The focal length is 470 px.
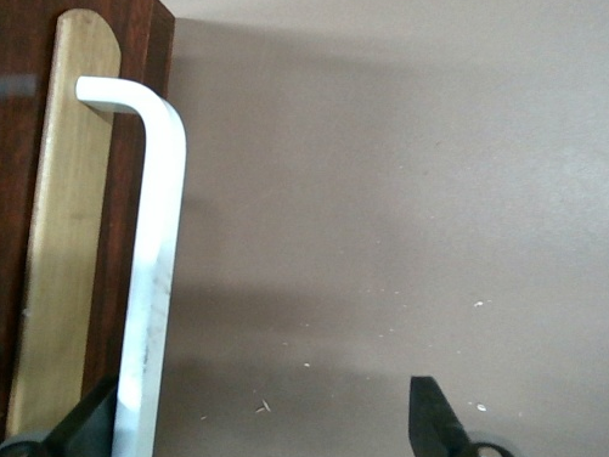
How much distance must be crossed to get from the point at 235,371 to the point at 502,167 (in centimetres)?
19.2

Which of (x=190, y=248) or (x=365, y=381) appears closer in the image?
(x=365, y=381)

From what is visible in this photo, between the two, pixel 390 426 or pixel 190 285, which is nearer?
pixel 390 426

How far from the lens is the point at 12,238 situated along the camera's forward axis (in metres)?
0.126

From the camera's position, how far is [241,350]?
0.282 m

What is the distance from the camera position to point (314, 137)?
27.8 cm

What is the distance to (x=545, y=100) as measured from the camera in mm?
252

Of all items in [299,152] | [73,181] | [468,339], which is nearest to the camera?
[73,181]

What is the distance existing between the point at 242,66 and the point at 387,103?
0.093m

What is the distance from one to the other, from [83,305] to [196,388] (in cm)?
15.5

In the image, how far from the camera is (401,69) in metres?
0.269

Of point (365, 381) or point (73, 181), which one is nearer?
point (73, 181)

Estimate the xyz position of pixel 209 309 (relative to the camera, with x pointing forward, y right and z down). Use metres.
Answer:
(0.287, -0.058, 0.049)

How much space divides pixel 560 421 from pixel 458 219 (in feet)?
0.381

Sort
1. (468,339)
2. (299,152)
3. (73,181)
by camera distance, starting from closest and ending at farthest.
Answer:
(73,181) → (468,339) → (299,152)

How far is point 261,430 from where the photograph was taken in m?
0.277

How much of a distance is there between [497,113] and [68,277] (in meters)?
0.225

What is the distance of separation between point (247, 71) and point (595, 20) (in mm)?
194

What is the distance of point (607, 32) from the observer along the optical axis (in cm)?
24.7

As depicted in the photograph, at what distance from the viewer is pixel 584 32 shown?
24.9 cm

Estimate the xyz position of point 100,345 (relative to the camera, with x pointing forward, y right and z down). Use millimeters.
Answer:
(164, -71, 41)

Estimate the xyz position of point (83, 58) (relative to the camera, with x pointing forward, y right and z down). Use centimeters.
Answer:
(14.3, -6.8, -5.2)

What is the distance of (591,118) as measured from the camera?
24.7 cm
